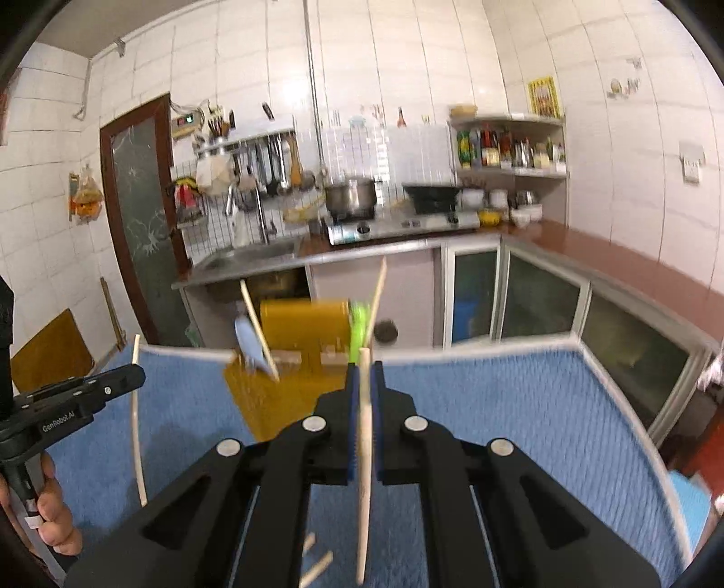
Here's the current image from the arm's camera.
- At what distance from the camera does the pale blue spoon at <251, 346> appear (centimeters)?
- Looks like 29.9 cm.
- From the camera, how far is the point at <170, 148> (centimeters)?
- About 123.5 cm from the camera.
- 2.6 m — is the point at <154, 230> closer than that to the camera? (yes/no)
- Yes.
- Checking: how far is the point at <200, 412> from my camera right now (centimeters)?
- Roughly 36.3 cm from the viewpoint.
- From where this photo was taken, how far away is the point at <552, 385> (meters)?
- I'd say 0.342 m.
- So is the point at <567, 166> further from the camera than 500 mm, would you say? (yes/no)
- Yes.
